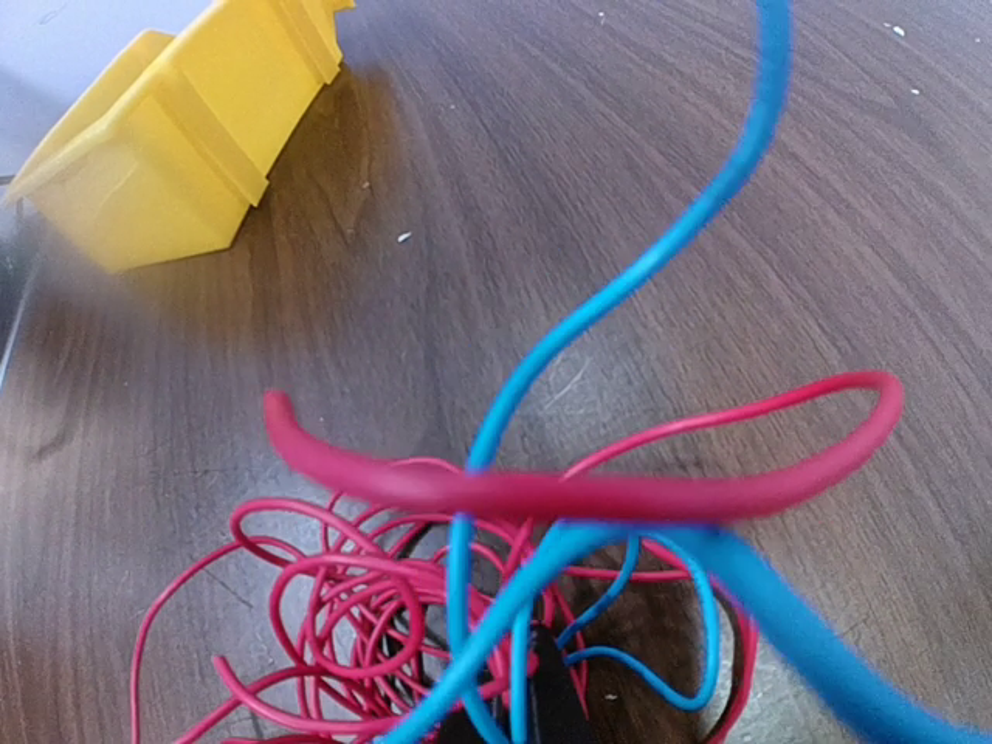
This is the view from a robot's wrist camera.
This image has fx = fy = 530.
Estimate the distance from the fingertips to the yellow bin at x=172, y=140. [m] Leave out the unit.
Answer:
0.194
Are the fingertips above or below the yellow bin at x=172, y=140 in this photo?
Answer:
below
